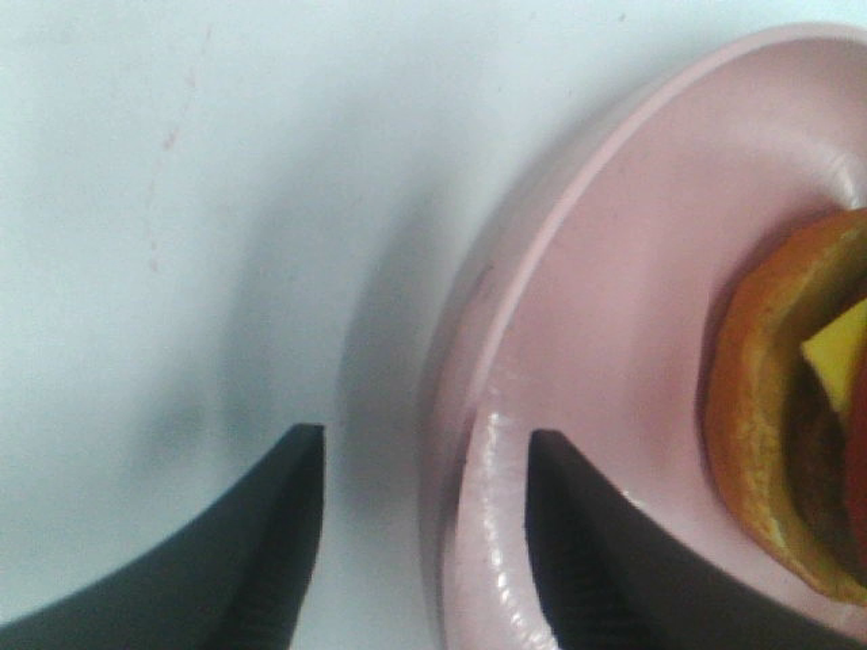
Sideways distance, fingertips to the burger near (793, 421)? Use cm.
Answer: 8.4 centimetres right, approximately.
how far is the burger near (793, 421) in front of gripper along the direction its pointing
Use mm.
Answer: Close to 35 millimetres.
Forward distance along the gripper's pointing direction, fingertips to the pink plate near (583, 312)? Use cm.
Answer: 4.3 centimetres in the pointing direction.
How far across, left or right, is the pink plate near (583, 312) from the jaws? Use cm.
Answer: Something like 3.5 centimetres right.
